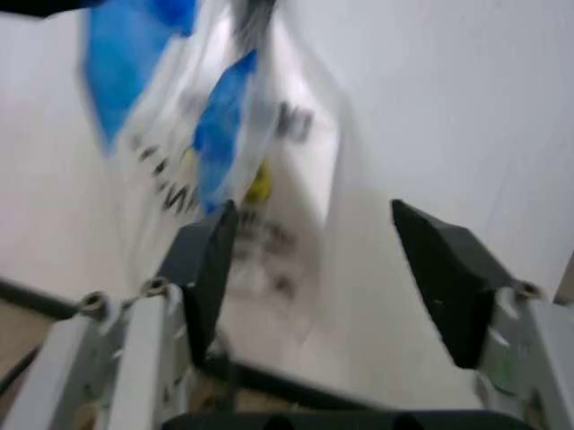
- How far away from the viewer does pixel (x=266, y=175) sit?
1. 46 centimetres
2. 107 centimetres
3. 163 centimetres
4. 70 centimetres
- 1. 46 centimetres
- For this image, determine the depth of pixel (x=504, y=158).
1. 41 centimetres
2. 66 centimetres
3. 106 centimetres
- 1. 41 centimetres
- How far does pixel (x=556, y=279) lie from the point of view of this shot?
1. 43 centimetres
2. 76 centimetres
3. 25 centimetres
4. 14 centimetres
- 1. 43 centimetres
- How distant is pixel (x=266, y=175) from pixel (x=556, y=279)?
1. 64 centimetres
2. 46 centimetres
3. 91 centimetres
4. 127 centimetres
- 2. 46 centimetres
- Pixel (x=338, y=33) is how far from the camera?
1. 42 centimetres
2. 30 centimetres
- 1. 42 centimetres
